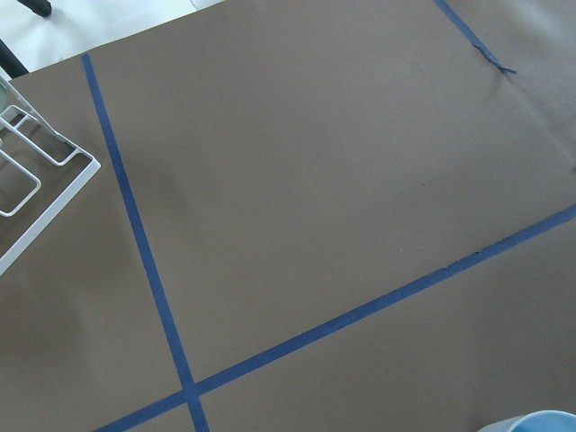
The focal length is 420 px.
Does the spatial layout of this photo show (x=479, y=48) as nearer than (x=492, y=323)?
No

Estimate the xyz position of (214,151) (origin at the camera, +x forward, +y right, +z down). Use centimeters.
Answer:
(41.9, -7.4, -6.7)

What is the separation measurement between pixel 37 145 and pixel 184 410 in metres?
0.308

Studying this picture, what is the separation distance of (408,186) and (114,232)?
10.89 inches

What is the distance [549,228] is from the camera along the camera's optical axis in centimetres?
36.6

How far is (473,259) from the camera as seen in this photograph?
1.179 ft

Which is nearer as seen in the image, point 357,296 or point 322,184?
point 357,296

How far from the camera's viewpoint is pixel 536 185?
38.3cm

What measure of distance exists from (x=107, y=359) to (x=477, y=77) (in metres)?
0.444

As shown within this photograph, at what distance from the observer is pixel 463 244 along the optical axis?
36.5cm

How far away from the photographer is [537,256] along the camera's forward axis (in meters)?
0.357

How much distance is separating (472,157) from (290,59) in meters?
0.218

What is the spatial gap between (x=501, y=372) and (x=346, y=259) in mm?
148

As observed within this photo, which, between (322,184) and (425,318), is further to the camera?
(322,184)

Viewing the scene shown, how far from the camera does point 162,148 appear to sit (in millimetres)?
425

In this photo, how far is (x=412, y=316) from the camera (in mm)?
344

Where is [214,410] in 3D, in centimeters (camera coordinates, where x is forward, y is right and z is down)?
(32.4, -5.7, 14.9)

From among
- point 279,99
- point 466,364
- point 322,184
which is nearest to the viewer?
point 466,364

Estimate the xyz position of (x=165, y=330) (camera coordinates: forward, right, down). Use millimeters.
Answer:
(351, -103, 94)

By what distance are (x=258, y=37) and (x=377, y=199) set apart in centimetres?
23.9

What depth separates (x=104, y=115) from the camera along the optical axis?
445 millimetres

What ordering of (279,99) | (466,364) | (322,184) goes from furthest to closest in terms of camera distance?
1. (279,99)
2. (322,184)
3. (466,364)

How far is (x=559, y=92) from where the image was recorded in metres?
0.422
